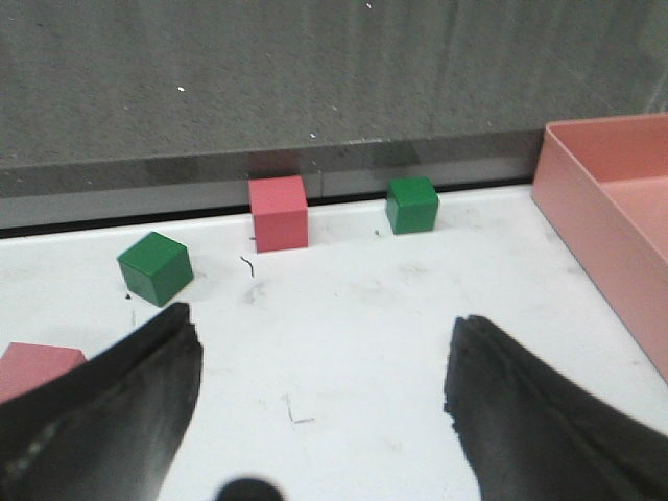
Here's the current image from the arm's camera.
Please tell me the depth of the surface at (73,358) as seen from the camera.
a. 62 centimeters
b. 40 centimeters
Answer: b. 40 centimeters
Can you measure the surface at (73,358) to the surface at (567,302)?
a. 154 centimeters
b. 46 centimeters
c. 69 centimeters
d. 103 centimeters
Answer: b. 46 centimeters
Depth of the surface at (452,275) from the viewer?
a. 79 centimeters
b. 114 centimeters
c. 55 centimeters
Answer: c. 55 centimeters
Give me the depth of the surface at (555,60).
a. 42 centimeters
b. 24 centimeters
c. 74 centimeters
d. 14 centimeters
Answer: c. 74 centimeters
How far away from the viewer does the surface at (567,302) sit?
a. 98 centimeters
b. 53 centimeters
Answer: b. 53 centimeters
